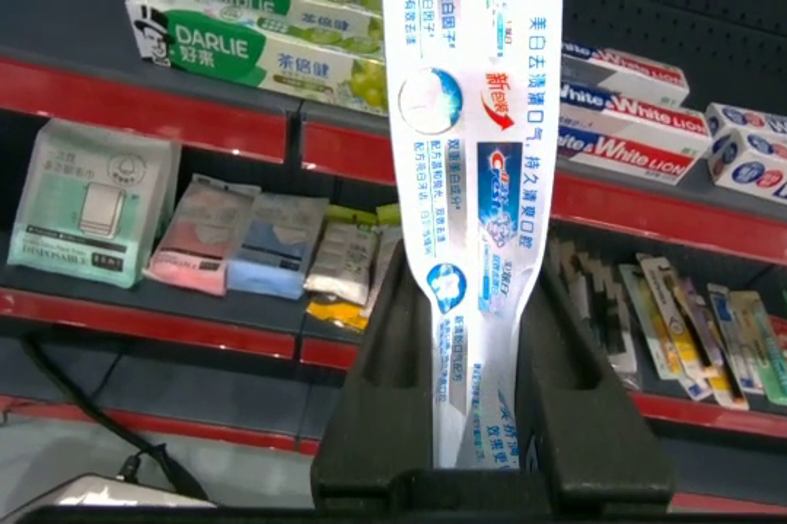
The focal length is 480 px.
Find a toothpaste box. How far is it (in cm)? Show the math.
Location: (633, 137)
Opposite edges: (623, 171), (639, 101)
Span in the image = sqrt((639 - 623)^2 + (171 - 101)^2) = 72 px
Real span ≈ 6.2 cm
Depth = focal length * real span / span in the image = 480 * 6.2 / 72 = 41.3 cm
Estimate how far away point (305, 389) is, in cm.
107.9
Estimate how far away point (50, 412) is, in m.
1.00
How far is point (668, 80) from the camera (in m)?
0.46
